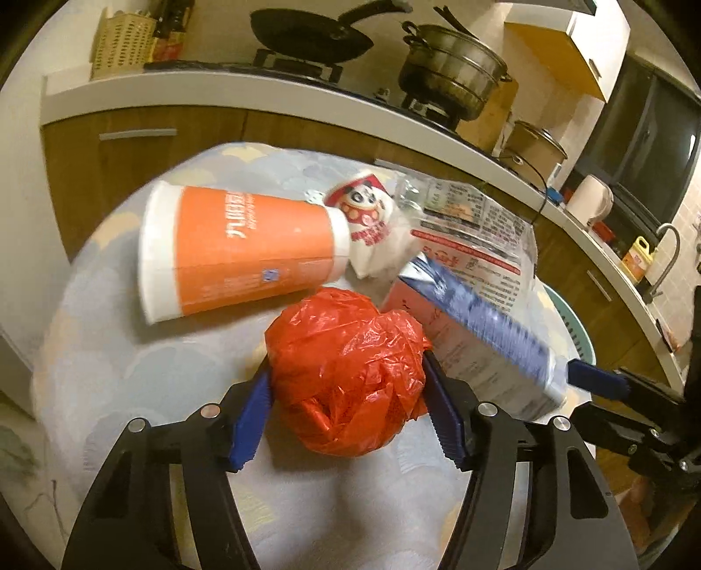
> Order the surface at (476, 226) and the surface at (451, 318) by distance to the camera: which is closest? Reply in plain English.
Looking at the surface at (476, 226) and the surface at (451, 318), what sits nearer the lens is the surface at (451, 318).
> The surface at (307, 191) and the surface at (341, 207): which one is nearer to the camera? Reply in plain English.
Between the surface at (307, 191) and the surface at (341, 207), the lens is nearest to the surface at (341, 207).
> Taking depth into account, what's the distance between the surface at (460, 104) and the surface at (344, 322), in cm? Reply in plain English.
The Euclidean distance from the surface at (460, 104) to the surface at (344, 322) measures 77.2 centimetres.
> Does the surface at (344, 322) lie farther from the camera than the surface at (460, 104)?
No.
